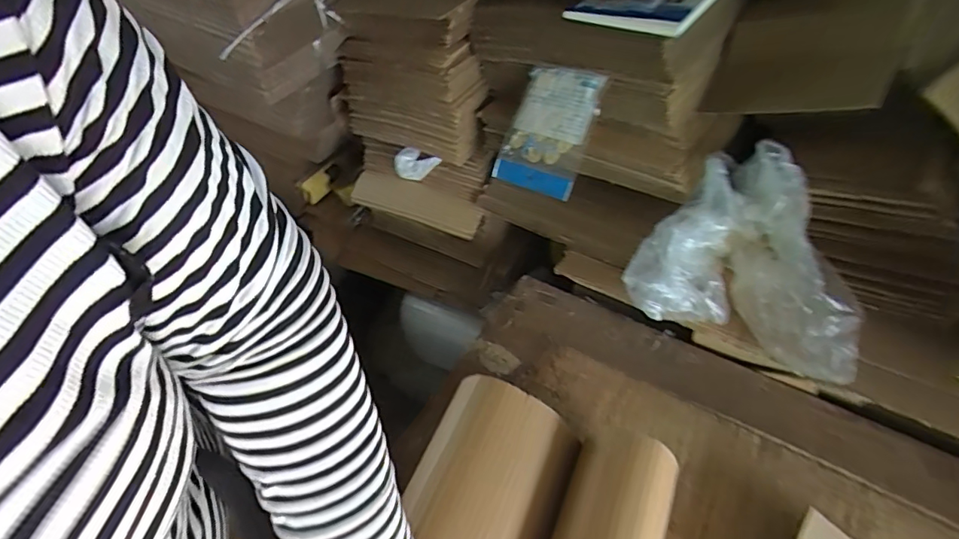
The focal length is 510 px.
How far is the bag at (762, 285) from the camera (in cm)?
62.6
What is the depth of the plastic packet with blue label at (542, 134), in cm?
77.8
